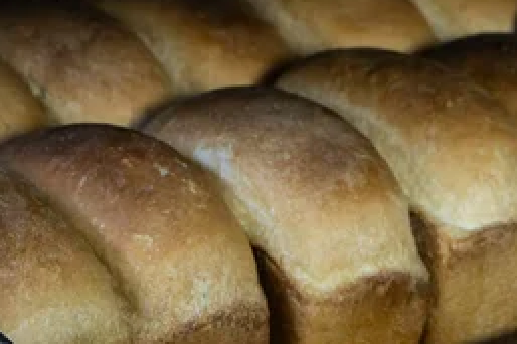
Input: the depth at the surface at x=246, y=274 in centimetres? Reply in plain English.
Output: The surface at x=246, y=274 lies at roughly 130 centimeters from the camera.
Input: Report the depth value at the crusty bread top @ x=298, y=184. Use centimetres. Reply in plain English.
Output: The z-distance from the camera to the crusty bread top @ x=298, y=184 is 134 centimeters.
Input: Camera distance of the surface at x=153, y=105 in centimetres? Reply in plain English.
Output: The surface at x=153, y=105 sits 144 centimeters from the camera.
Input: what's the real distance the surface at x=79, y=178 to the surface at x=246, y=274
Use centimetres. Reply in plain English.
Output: Measured point to point, the surface at x=79, y=178 and the surface at x=246, y=274 are 10 centimeters apart.
